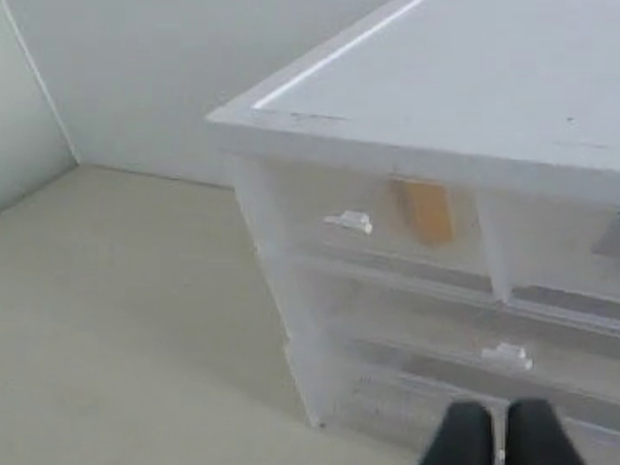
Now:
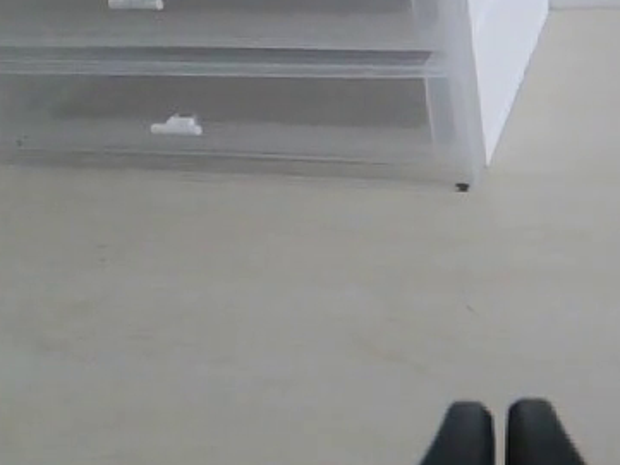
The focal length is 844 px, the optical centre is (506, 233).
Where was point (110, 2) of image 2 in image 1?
[483, 352]
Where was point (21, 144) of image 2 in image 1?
[375, 420]
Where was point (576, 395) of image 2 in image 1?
out of view
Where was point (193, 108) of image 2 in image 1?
hidden
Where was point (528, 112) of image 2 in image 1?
out of view
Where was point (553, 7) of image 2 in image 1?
out of view
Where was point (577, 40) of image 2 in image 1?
out of view
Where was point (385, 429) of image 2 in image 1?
out of view
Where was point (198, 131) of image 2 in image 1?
hidden
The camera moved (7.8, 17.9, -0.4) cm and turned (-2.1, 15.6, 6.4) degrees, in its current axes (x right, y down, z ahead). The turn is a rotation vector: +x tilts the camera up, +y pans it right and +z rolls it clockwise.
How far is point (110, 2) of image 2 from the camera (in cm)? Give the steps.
Same point in image 1: (483, 352)
Lens distortion: small
Corrected for the turn = (483, 352) rotated by (2.1, -15.6, -6.4) degrees = (259, 340)
Disparity in y = 340 − 2 = 338 px
Pixels from centre = 340 − 233 = 107 px
Depth = (focal length × move down − pixels from centre × move ahead) ÷ disparity = (844 × 17.9 − 107 × (-0.4)) ÷ 338 = (15107.6 − (-42.8)) ÷ 338 = 15150.4 ÷ 338 = 44.8 cm
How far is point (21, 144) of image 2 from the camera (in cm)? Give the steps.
Same point in image 1: (375, 420)
Lens distortion: small
Corrected for the turn = (375, 420) rotated by (2.1, -15.6, -6.4) degrees = (148, 429)
Disparity in y = 429 − 144 = 285 px
Pixels from centre = 429 − 233 = 196 px
Depth = (focal length × move down − pixels from centre × move ahead) ÷ disparity = (844 × 17.9 − 196 × (-0.4)) ÷ 285 = (15107.6 − (-78.4)) ÷ 285 = 15186 ÷ 285 = 53.3 cm
